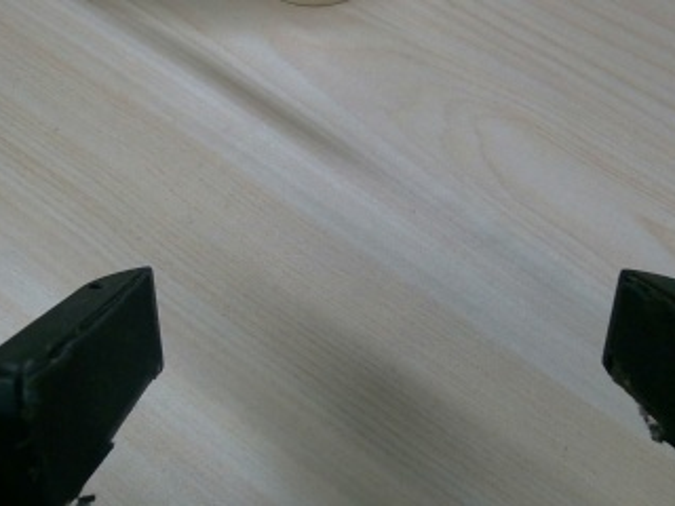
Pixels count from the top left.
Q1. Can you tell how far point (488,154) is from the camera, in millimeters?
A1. 172

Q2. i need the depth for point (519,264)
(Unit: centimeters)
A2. 16.1

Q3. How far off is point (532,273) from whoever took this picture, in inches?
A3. 6.3

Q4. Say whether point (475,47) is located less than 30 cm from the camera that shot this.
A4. yes

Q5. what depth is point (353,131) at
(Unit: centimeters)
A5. 17.3

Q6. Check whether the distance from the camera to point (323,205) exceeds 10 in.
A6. no

